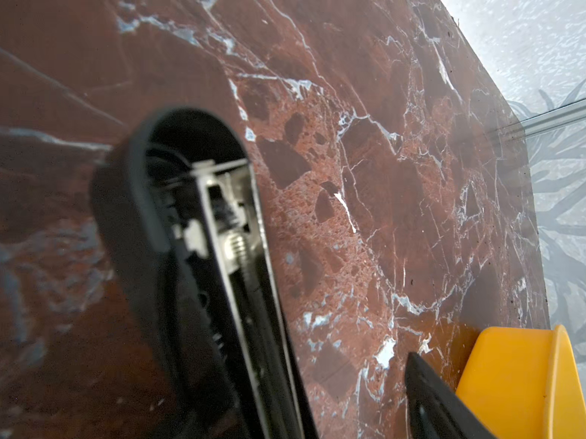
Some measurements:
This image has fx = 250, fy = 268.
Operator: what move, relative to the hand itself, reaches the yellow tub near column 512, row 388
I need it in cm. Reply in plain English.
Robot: To bring the fingertips to the yellow tub near column 512, row 388, the gripper must move 14.6 cm to the right, 9.9 cm down and 5.3 cm forward.
